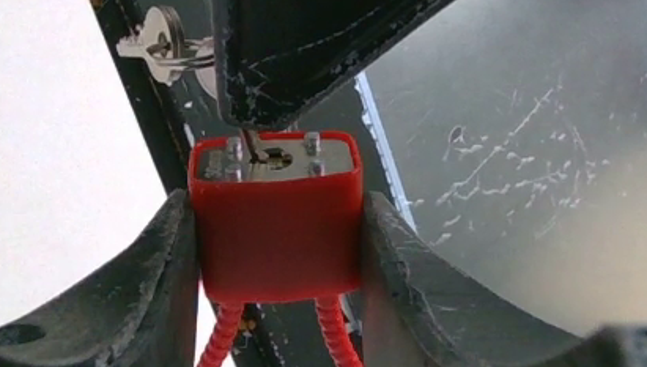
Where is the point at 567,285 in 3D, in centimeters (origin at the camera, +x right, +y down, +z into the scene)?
(20.4, 8.5, 58.5)

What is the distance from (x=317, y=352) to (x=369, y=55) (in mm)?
373

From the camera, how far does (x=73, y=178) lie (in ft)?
1.181

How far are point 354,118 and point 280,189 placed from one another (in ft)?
1.061

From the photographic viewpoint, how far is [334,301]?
0.150 metres

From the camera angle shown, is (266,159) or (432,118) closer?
(266,159)

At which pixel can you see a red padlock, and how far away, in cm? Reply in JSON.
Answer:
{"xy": [276, 229], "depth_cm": 13.0}

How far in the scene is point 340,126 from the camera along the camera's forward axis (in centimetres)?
44.0

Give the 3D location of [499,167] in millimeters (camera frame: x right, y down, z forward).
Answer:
(134, -13, 525)

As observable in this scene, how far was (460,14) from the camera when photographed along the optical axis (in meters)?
0.484

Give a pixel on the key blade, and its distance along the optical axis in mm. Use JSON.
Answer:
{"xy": [251, 145], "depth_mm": 131}

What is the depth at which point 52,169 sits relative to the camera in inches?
13.93

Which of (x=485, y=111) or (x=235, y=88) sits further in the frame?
(x=485, y=111)

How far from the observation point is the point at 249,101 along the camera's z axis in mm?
117

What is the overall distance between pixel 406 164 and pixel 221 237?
353 millimetres

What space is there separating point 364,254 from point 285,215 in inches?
0.65

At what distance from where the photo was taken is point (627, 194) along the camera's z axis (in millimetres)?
616

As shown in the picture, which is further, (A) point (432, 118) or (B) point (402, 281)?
(A) point (432, 118)

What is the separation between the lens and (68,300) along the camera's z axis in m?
0.088
